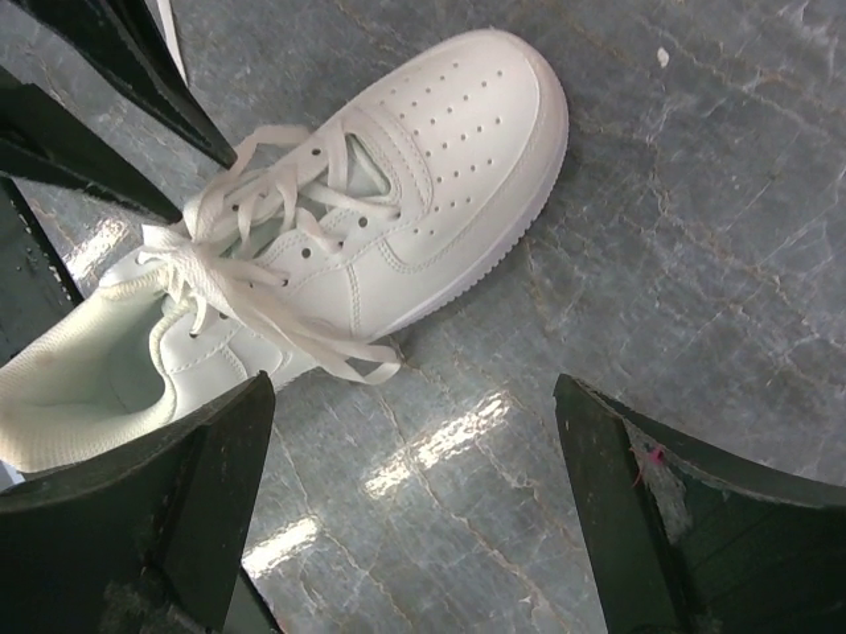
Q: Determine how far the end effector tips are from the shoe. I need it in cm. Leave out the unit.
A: 8.5
